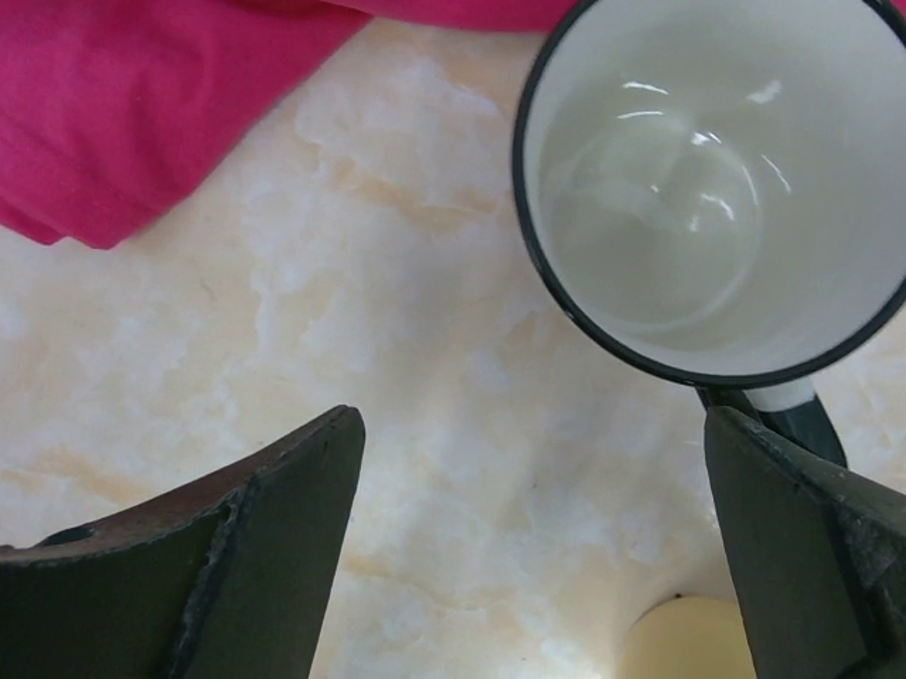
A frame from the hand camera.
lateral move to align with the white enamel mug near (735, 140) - 7 cm to the right
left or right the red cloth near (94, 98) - Left
